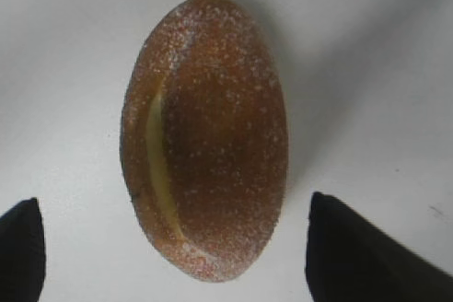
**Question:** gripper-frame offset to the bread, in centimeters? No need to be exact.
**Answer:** Getting the fingertips onto the bread requires moving 1 centimetre to the right, 1 centimetre up and 4 centimetres forward.

